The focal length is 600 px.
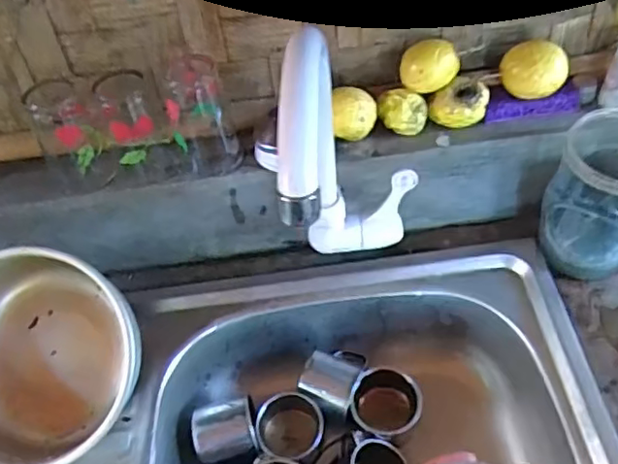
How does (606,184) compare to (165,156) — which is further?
(165,156)

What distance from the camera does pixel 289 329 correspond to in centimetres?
67.5

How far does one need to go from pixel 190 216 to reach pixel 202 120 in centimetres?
11.1

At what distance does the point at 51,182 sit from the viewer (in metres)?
0.594

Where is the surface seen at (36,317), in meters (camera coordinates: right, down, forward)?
(-0.270, 0.085, 0.595)

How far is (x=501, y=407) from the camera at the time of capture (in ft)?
2.103

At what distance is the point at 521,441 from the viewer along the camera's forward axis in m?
0.619

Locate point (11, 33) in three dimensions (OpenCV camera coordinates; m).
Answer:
(-0.277, -0.184, 0.557)

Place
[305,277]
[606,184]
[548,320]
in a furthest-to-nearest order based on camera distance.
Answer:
[305,277], [548,320], [606,184]

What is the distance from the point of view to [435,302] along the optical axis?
0.646m

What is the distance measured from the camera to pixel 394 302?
25.82 inches

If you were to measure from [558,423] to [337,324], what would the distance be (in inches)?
9.58

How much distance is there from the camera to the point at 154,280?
681 mm

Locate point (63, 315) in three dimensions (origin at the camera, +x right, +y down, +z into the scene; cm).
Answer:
(-24.4, 8.3, 59.6)

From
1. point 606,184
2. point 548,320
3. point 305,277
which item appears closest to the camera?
point 606,184

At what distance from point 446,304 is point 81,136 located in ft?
1.350

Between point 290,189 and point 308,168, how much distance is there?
1.5 centimetres

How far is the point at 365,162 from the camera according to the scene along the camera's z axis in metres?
0.603

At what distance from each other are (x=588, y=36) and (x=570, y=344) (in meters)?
0.303

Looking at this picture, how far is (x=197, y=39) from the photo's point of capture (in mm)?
575

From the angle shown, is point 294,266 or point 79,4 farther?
point 294,266

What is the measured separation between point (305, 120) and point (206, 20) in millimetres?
301

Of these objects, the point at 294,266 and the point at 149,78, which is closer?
the point at 149,78
